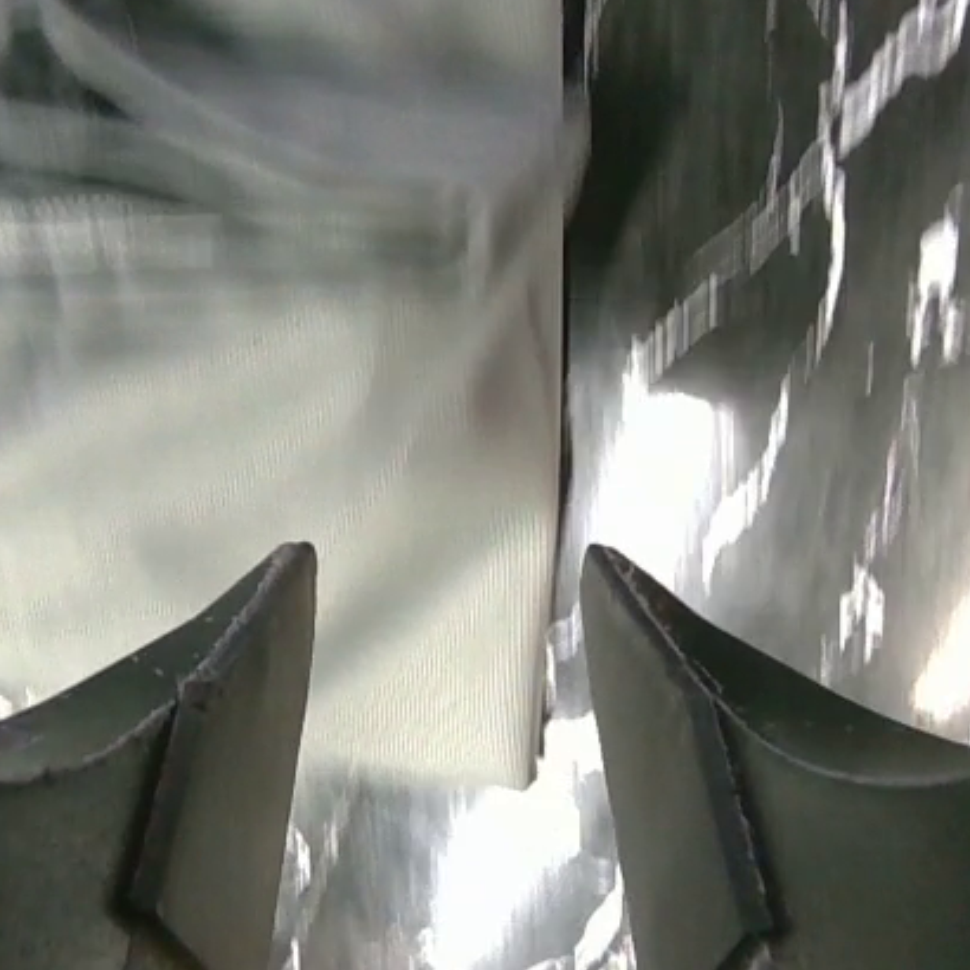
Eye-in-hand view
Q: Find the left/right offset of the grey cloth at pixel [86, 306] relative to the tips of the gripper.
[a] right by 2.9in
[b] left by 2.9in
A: b
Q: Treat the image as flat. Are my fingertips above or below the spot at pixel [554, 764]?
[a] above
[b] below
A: a
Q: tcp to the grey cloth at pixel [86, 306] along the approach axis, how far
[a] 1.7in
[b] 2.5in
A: b
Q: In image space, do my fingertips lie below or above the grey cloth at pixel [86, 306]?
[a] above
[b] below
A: b
